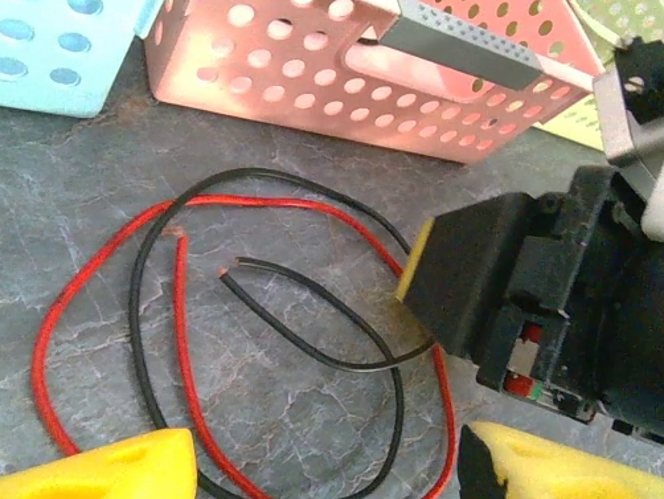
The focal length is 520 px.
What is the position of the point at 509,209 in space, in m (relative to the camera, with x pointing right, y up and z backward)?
(0.059, 0.013, -0.173)

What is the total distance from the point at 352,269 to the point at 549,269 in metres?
0.098

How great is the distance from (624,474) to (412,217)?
0.196 m

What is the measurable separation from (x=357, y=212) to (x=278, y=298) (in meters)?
0.066

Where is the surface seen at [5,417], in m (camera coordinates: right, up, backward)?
(-0.085, -0.044, -0.131)

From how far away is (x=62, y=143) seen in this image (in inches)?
6.84

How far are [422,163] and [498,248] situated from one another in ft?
0.408

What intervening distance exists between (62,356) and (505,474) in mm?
125

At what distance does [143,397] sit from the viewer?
152mm

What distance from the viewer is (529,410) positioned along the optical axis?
246 mm

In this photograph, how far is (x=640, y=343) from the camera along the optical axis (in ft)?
0.446

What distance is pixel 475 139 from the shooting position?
10.98 inches

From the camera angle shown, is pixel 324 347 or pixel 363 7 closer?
pixel 363 7

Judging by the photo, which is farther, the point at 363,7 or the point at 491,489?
the point at 363,7

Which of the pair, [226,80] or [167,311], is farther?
[226,80]

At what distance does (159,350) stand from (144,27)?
95 millimetres

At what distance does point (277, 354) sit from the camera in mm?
184

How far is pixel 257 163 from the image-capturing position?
8.64 inches

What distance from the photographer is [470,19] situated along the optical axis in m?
0.321

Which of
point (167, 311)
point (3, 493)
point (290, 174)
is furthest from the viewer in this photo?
point (290, 174)

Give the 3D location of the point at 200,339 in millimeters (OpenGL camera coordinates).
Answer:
(-44, -30, -171)

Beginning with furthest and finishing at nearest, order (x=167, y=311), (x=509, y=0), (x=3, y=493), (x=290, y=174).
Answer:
(x=509, y=0)
(x=290, y=174)
(x=167, y=311)
(x=3, y=493)

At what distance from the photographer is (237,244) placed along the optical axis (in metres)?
0.196
